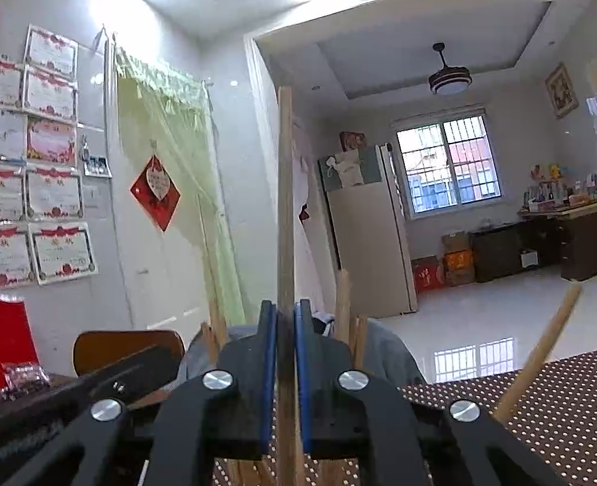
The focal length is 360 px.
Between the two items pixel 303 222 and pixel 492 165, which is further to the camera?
pixel 492 165

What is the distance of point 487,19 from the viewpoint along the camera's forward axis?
8.735 ft

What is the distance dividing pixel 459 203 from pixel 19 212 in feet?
15.321

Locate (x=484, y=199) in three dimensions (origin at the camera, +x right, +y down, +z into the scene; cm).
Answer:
(248.0, -54.4, 431.5)

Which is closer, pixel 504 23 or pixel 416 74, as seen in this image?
pixel 504 23

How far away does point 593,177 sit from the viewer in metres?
2.900

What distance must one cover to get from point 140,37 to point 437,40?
2888 millimetres

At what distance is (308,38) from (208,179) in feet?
4.238

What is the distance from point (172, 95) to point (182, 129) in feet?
0.718

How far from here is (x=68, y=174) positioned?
1167mm

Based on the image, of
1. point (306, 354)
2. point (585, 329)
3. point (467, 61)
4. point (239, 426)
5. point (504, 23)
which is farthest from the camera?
point (467, 61)

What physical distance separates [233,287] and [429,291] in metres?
2.853

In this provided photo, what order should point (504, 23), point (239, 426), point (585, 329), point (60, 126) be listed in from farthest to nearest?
point (504, 23) → point (585, 329) → point (60, 126) → point (239, 426)

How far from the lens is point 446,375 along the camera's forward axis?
6.498 ft

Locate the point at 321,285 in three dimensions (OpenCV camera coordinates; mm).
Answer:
(196, 356, 3013)

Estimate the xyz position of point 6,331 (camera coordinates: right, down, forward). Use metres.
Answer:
(-0.728, 0.240, 0.666)

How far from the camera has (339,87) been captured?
386.9 cm

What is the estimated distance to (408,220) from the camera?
4638 mm

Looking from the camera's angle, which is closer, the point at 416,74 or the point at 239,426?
the point at 239,426

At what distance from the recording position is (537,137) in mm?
3930

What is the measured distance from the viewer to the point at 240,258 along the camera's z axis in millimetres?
2356

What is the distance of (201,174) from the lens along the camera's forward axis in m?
2.186

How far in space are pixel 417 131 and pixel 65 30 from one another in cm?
439.3
